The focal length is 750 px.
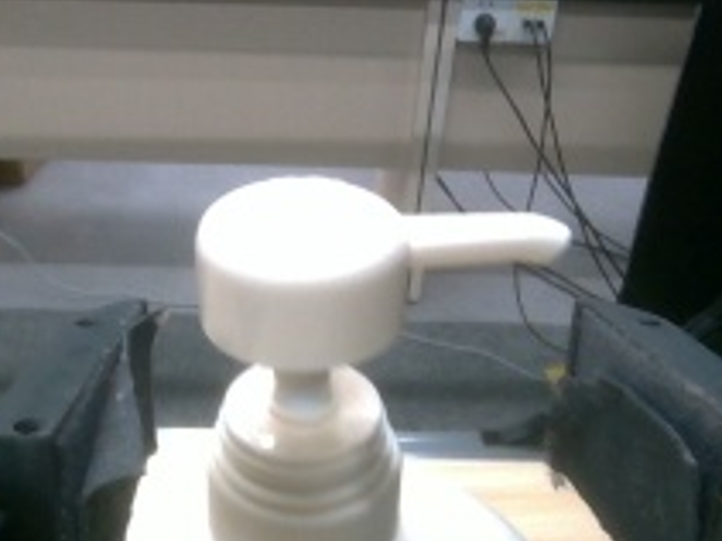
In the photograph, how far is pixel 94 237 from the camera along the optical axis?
1.851 meters

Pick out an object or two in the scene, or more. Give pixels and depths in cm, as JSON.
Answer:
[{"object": "pump bottle", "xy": [313, 457], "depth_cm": 11.9}]

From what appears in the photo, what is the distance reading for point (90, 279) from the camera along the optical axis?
169.5 cm

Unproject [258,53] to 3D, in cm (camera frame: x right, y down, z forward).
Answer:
(-19.1, -39.9, 137.4)

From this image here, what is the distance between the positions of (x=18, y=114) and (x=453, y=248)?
59.45 inches

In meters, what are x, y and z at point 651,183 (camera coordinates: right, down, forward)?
(0.446, -0.134, 1.201)

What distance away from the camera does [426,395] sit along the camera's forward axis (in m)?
1.464

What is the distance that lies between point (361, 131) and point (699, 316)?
2.235 ft

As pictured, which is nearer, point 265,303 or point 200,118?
point 265,303

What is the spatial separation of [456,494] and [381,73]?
4.342 ft

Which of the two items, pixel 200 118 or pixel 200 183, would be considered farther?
pixel 200 183

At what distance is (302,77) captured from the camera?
1402mm

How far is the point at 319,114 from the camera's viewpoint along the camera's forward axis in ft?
4.740

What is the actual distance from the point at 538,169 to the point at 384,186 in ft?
0.995

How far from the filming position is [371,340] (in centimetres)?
8.8

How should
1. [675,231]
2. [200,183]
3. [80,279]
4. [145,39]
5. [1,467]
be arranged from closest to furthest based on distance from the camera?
1. [1,467]
2. [675,231]
3. [145,39]
4. [80,279]
5. [200,183]

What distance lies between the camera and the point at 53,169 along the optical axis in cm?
215.2

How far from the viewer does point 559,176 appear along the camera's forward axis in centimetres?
150.3
